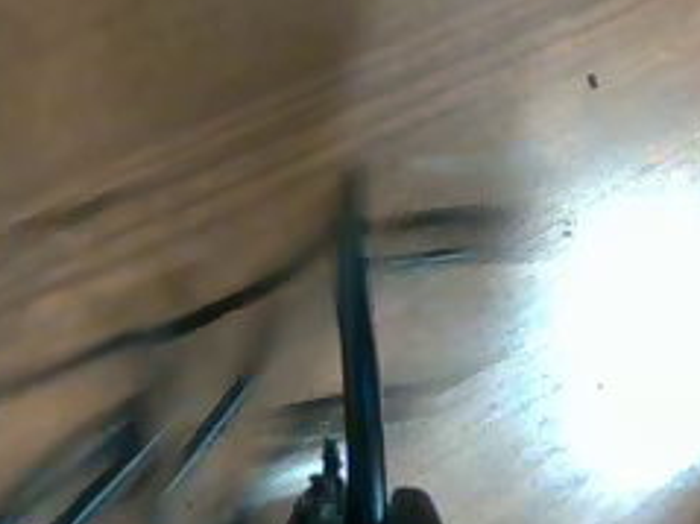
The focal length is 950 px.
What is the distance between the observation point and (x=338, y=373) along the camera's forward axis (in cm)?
40.0

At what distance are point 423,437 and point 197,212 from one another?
0.138m

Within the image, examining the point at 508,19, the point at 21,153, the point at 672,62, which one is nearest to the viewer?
the point at 21,153

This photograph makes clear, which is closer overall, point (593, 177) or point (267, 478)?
point (267, 478)

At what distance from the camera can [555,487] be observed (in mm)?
439

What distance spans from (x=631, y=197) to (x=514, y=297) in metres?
0.077

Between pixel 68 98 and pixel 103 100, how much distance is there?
13 mm

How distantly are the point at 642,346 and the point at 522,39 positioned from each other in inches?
6.16

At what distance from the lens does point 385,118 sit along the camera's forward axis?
398 mm

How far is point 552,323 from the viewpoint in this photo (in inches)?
17.03

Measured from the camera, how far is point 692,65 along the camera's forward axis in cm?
45.0

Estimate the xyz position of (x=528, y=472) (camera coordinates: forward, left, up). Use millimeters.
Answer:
(434, -81, -95)

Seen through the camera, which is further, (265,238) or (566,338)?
(566,338)

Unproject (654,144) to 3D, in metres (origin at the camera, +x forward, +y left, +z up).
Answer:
(0.445, -0.145, 0.056)

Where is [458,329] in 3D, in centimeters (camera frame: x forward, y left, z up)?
(41.7, -4.8, -2.9)

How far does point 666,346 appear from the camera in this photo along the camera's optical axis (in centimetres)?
45.5

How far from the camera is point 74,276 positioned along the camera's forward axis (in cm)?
36.1

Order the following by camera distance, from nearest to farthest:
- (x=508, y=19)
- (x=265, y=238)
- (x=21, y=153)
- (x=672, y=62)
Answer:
(x=21, y=153) < (x=265, y=238) < (x=508, y=19) < (x=672, y=62)

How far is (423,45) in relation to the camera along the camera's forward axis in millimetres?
402

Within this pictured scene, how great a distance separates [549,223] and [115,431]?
205mm

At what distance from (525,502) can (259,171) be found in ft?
0.632

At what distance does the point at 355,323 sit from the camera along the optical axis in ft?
1.309
